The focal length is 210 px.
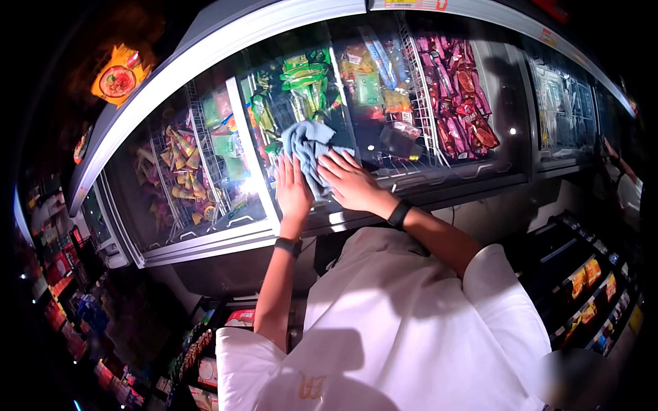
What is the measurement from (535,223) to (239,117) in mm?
2478

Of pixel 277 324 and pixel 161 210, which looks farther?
pixel 161 210

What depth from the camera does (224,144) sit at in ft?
2.134

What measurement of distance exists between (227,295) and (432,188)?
2144mm

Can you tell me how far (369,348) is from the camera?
0.741 ft

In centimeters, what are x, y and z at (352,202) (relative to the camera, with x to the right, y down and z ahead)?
(3.7, -4.1, 47.5)

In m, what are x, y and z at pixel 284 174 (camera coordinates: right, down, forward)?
(-0.125, -0.113, 0.501)

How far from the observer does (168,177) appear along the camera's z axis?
0.745m

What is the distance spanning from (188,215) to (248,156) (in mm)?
583

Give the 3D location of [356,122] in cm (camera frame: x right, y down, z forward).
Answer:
(7.4, -34.1, 68.1)

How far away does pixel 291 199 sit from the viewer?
19.41 inches

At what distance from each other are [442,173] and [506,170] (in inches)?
10.64

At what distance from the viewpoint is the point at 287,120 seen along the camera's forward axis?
2.034ft

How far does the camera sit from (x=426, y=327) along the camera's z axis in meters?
0.233

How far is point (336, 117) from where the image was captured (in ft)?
2.040

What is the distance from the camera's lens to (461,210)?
1.333 metres

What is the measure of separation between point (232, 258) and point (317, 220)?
6.100 ft

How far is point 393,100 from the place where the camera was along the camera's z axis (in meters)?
0.655

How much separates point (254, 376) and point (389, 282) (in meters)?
0.255
